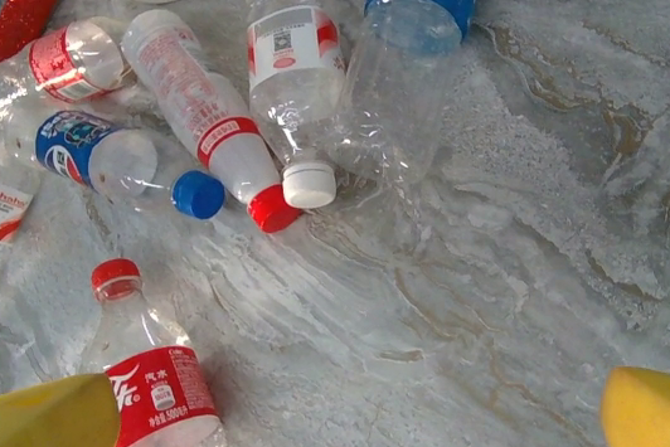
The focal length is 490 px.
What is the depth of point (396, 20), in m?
0.29
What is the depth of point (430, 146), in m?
0.30
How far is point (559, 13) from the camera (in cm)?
30.5
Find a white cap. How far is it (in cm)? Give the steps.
Location: (310, 184)
Endpoints: (283, 185), (335, 185)
Size in the image = 335 - 283 = 52 px
Real size ≈ 3.1 cm
Distance = focal length * real size / size in the image = 490 * 3.1 / 52 = 29.2 cm
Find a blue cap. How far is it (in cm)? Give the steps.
Location: (198, 193)
Endpoints: (176, 184), (221, 206)
Size in the image = sqrt((221 - 176)^2 + (206 - 184)^2) = 50 px
Real size ≈ 3.3 cm
Distance = focal length * real size / size in the image = 490 * 3.3 / 50 = 32.3 cm
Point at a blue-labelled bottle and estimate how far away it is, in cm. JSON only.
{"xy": [420, 4], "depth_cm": 28.1}
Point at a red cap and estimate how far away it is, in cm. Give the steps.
Location: (268, 208)
Endpoints: (256, 222), (284, 201)
Size in the image = sqrt((284 - 256)^2 + (222 - 201)^2) = 35 px
Real size ≈ 2.3 cm
Distance = focal length * real size / size in the image = 490 * 2.3 / 35 = 32.2 cm
